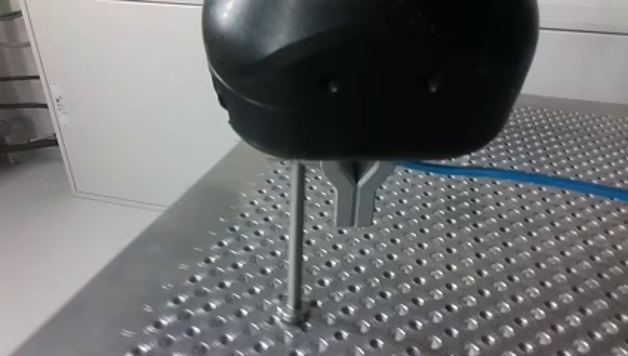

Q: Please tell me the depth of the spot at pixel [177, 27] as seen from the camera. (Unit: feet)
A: 4.1 feet
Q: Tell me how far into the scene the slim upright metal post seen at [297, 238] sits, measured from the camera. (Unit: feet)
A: 0.8 feet
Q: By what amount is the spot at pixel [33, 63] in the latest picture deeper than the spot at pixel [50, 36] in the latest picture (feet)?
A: 1.0 feet
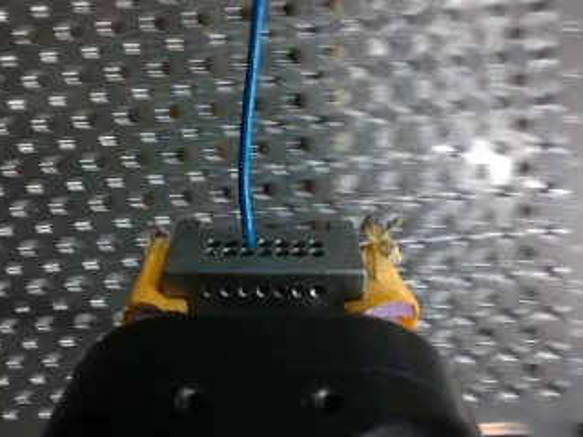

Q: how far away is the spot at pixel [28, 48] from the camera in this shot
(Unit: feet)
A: 0.9 feet
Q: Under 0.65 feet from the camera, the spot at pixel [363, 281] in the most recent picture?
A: Yes
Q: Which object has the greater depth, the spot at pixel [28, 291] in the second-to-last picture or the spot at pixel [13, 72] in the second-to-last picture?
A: The spot at pixel [13, 72] in the second-to-last picture
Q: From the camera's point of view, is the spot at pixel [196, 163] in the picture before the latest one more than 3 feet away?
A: Yes
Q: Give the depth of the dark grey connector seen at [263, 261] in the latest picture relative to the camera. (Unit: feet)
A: 0.4 feet
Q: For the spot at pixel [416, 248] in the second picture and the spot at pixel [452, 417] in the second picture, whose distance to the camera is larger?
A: The spot at pixel [416, 248] in the second picture
